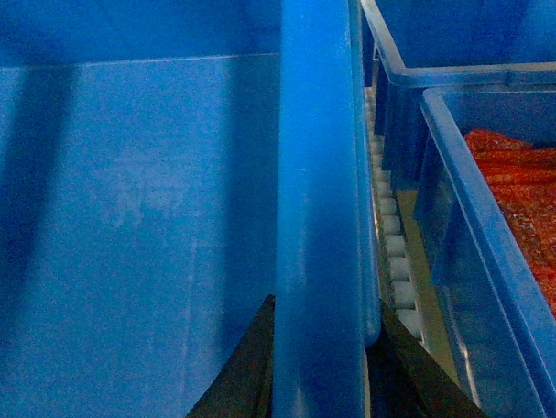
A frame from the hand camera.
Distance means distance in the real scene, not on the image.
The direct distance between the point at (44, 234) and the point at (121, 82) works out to 13.1 centimetres.
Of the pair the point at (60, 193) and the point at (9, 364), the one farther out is the point at (60, 193).
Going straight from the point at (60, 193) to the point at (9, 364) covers 11.6 centimetres.
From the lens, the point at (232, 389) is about 6.5 centimetres away.
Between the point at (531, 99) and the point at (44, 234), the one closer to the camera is the point at (44, 234).
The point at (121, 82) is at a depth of 29.7 centimetres.
